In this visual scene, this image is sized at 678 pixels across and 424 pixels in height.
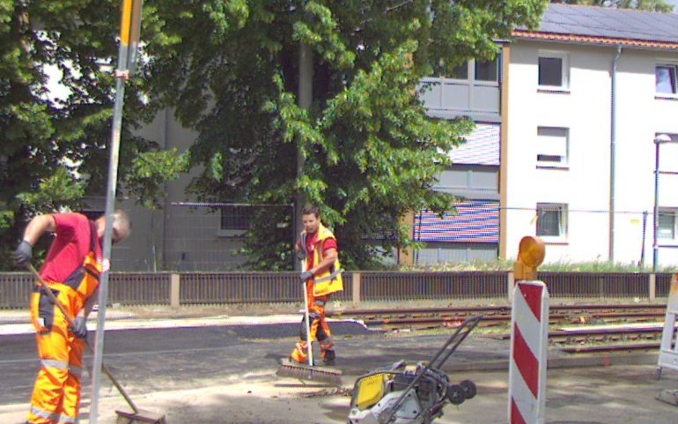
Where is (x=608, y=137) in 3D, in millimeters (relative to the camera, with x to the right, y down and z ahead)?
(9709, -2561, 32175)

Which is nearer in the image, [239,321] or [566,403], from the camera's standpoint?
[566,403]

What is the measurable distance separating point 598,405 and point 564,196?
24.9m

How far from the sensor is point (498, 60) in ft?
100

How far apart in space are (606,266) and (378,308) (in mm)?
7016

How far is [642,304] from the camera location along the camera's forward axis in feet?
64.6

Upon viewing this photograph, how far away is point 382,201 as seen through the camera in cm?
2169

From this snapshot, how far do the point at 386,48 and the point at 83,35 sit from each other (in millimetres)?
6393

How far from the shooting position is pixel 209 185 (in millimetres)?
23712

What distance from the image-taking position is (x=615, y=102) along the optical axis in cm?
3228

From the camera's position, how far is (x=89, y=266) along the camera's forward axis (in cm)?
569

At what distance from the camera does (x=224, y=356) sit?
9.35m

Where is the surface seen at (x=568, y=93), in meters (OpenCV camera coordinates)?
(8.16, -4.04, 31.80)

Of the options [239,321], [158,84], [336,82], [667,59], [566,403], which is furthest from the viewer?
[667,59]

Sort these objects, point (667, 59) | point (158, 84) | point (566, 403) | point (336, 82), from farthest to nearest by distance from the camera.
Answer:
1. point (667, 59)
2. point (158, 84)
3. point (336, 82)
4. point (566, 403)

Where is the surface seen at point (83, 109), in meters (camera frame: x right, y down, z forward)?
(-6.10, -2.33, 20.31)

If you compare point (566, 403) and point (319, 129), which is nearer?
point (566, 403)

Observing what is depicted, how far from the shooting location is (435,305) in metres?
17.5

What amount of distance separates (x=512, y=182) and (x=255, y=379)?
78.9 ft

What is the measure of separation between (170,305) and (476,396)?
896 cm

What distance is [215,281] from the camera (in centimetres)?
1631

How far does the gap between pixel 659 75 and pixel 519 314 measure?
33.1 meters

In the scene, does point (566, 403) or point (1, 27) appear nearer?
point (566, 403)
